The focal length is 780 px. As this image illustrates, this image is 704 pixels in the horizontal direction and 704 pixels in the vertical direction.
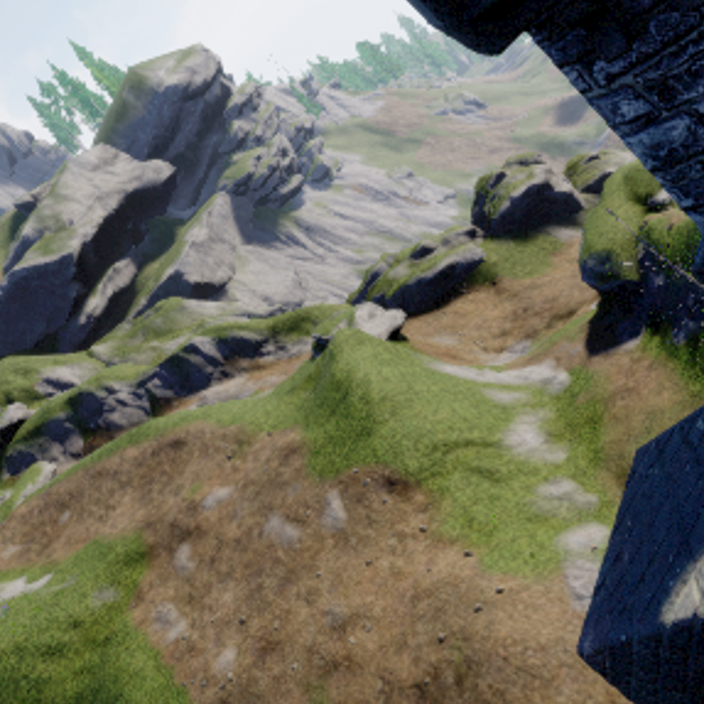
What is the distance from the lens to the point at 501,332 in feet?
142

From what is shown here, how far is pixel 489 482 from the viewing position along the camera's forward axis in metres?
28.1

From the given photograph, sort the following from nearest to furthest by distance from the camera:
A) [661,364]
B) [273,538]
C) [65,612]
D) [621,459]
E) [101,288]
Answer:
[621,459], [661,364], [273,538], [65,612], [101,288]

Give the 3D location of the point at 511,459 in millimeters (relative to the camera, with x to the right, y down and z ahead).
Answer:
(5907, 3777, 29167)

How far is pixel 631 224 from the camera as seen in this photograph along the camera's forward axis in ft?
109

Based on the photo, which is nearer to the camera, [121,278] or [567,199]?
[567,199]

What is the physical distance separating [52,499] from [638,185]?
34.9 metres

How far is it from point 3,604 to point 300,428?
1615 centimetres

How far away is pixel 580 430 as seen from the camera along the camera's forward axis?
30.1 m

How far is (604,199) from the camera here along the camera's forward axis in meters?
35.8

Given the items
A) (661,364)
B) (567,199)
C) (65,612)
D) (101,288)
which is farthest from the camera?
(101,288)

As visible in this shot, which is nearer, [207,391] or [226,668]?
[226,668]

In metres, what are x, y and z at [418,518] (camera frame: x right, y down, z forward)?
(2.36, 5.56, 27.90)

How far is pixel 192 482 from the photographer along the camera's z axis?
37505mm

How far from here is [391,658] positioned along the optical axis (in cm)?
2355

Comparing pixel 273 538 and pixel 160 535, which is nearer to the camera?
pixel 273 538

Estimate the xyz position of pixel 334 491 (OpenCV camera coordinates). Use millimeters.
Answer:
(-556, 5041, 30436)

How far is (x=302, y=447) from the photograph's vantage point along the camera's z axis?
109ft

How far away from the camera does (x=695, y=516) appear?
385 centimetres

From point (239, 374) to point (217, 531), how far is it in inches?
714

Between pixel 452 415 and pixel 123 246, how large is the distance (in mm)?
56337

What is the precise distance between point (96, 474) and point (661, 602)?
142 ft

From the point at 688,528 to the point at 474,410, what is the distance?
28.3 meters
